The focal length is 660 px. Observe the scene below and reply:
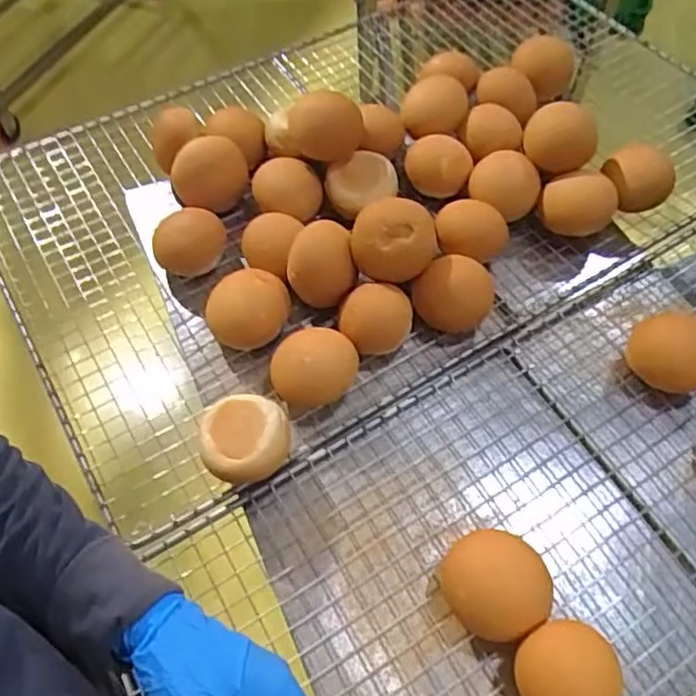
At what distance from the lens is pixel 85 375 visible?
0.65 metres

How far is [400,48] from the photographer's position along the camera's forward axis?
87.4 cm

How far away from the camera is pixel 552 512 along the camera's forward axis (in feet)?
1.90

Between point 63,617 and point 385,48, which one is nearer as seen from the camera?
point 63,617

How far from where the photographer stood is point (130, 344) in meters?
0.66

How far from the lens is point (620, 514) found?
574mm

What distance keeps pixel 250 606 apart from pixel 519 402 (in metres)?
0.30

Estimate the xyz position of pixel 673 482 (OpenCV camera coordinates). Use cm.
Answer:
(29.1, 12.0, 59.1)

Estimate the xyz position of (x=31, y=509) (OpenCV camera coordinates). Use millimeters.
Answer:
(-193, 98, 402)

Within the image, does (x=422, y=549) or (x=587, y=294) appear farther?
(x=587, y=294)

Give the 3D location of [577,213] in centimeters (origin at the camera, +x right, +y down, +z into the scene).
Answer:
(25.3, -14.8, 72.6)

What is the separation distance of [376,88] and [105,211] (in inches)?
14.63

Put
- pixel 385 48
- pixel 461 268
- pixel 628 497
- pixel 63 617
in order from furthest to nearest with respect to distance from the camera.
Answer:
pixel 385 48, pixel 461 268, pixel 628 497, pixel 63 617

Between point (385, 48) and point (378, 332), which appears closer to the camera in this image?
point (378, 332)

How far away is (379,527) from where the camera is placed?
572mm

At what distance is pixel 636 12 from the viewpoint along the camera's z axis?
1.93 metres

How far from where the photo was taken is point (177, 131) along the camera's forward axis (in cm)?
77.6

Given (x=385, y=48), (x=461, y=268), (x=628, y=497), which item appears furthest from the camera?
(x=385, y=48)

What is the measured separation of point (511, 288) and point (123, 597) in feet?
1.62

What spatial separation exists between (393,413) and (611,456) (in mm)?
201

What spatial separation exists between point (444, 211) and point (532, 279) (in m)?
0.12

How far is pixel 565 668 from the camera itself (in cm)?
48.0

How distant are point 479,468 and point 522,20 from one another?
0.69 metres
